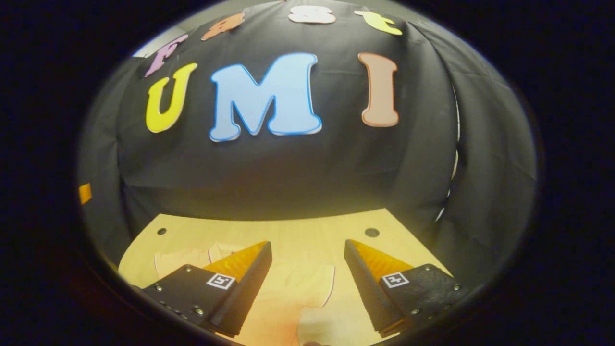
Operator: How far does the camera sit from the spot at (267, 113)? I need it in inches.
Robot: 14.9 in
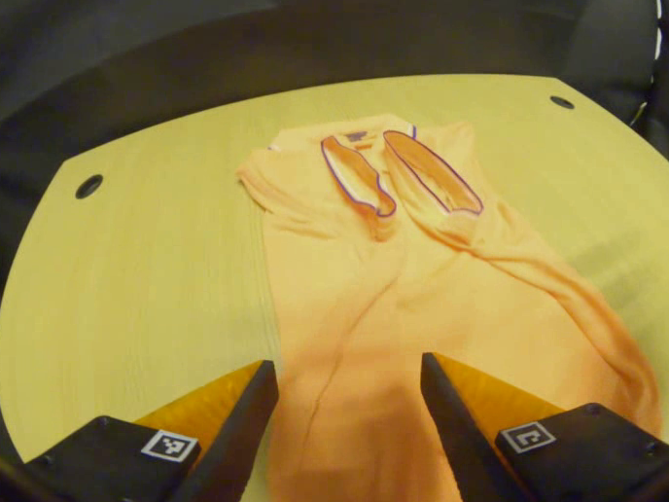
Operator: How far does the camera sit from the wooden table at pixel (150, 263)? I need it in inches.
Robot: 9.1 in
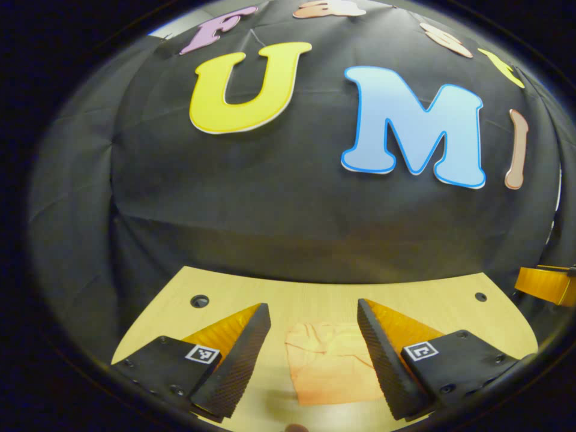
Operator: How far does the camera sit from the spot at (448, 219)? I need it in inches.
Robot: 10.2 in
